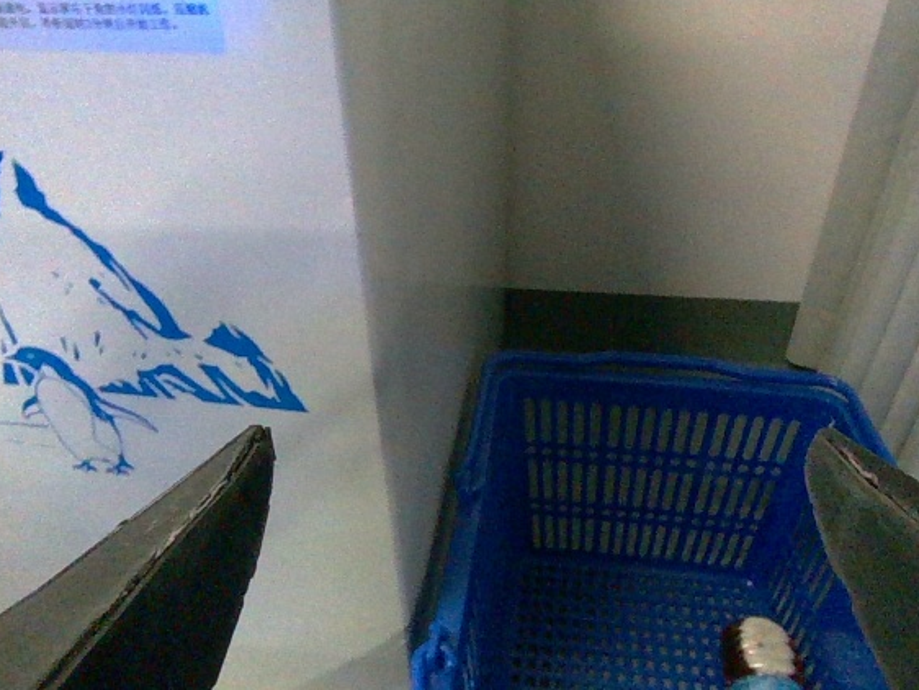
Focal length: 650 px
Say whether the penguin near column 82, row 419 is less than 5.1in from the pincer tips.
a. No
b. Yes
a
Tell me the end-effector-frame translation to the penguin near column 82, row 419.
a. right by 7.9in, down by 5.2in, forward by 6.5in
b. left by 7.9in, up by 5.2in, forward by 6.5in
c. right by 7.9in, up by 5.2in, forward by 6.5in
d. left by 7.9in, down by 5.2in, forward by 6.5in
d
